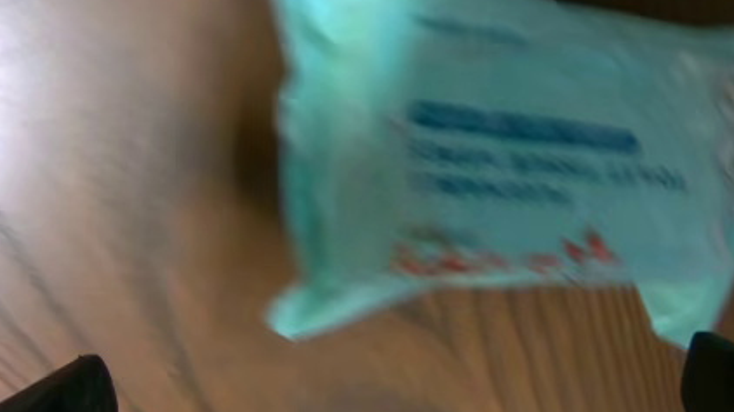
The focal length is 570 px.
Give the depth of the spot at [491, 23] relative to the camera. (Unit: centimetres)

About 12.8 centimeters

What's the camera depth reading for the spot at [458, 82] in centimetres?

About 12.5 centimeters

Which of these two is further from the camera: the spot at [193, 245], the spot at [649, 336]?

The spot at [649, 336]

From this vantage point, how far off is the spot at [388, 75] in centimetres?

About 12.4 centimeters

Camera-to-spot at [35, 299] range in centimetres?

About 13.8 centimeters

